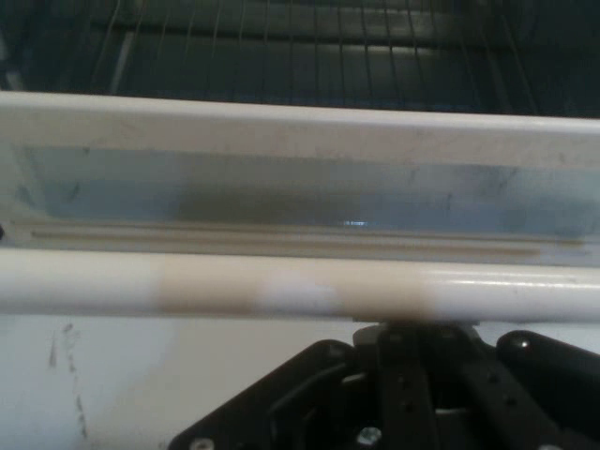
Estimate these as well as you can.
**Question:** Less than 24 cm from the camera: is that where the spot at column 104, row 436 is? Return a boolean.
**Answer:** False

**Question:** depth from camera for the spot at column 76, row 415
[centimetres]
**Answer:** The camera is 35.3 cm from the spot at column 76, row 415.

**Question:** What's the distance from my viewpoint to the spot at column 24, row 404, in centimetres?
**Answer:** I'd estimate 35.7 cm.

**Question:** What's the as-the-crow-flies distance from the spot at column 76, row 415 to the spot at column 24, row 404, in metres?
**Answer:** Just about 0.034 m.

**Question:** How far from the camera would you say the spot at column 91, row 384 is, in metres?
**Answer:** Roughly 0.366 m.

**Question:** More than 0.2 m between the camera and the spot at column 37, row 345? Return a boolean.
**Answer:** True

